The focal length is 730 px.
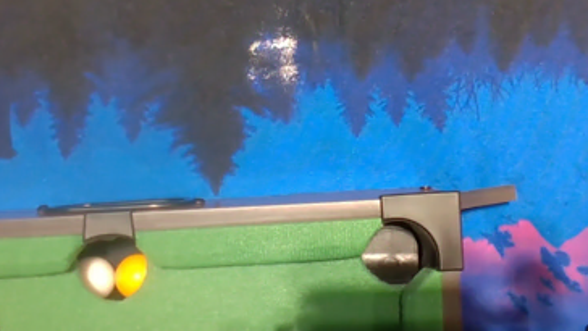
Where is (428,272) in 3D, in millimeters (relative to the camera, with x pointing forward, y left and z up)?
(358, -66, -52)

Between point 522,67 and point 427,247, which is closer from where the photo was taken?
point 427,247

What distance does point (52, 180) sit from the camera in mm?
428

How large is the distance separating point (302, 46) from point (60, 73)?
142mm

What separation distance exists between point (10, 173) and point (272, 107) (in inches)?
6.19

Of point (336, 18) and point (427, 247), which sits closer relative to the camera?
point (427, 247)

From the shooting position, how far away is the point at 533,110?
1.391ft

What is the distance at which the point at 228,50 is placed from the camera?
16.73 inches

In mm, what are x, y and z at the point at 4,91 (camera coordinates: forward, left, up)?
(427, 168, 43)

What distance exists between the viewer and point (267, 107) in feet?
1.40

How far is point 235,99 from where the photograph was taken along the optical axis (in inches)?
16.75

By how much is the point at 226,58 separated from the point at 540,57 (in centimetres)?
18.2

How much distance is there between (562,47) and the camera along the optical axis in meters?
0.42

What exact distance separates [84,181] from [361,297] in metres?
0.17

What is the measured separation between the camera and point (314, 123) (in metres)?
0.42

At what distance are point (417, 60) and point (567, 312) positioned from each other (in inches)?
6.73

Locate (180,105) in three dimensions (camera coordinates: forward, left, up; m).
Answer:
(0.426, 0.066, 0.035)

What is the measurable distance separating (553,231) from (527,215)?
0.058ft

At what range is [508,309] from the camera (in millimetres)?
426

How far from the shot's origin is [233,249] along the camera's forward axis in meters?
0.36

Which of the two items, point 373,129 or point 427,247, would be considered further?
point 373,129
